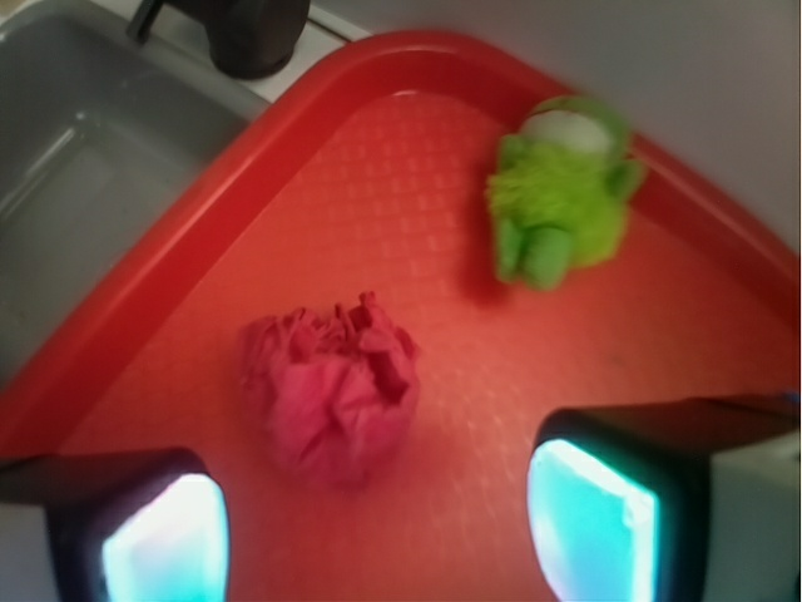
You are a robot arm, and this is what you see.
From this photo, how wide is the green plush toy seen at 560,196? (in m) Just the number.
0.042

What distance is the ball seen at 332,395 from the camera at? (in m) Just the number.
0.087

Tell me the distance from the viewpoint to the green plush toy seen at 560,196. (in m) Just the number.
0.118

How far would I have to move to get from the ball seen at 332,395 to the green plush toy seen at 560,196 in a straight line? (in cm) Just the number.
8.6

